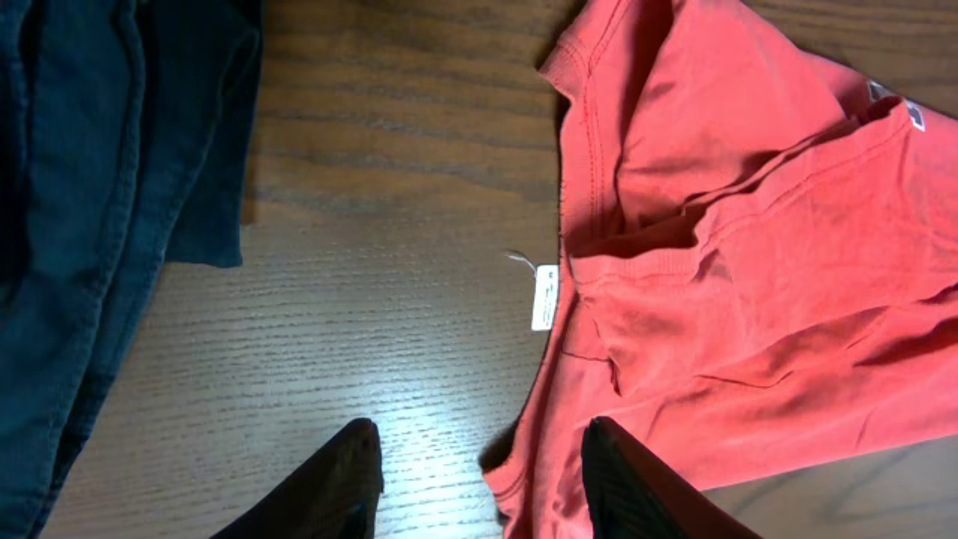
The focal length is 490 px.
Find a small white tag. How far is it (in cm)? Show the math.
Position in the image: (547, 271)
Opposite edges: (542, 329), (548, 265)
Size in pixels = sqrt((548 - 542)^2 + (329 - 265)^2) = 64 px
Actual size: about 3.2 cm
Depth = focal length * actual size / size in pixels = 490 * 3.2 / 64 = 24.5 cm
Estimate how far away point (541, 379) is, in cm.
24.3
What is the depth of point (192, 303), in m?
0.19
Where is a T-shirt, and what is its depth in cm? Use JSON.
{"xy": [753, 339], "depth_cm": 26.8}
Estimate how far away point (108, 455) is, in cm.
19.6
